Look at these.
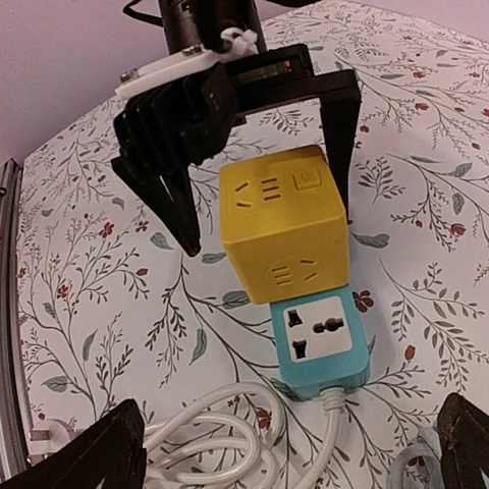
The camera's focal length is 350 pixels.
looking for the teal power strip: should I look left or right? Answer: right
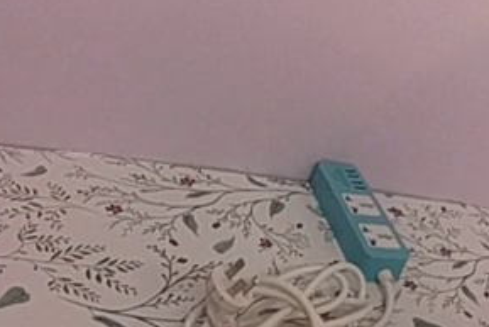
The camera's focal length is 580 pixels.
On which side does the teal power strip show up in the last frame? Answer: right
